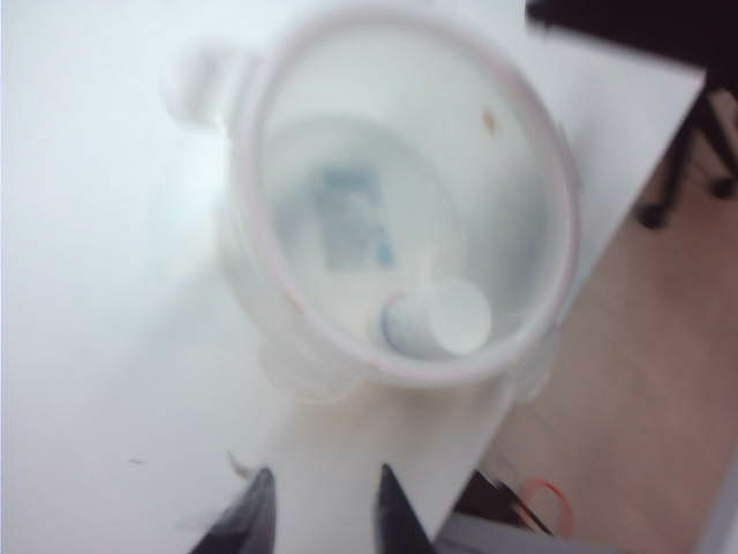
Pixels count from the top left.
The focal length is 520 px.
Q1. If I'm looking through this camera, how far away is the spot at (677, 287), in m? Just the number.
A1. 1.52

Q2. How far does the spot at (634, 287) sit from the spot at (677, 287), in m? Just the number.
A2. 0.18

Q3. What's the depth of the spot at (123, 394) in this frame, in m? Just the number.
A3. 0.23

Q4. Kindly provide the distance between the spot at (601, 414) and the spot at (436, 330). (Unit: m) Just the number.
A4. 1.25

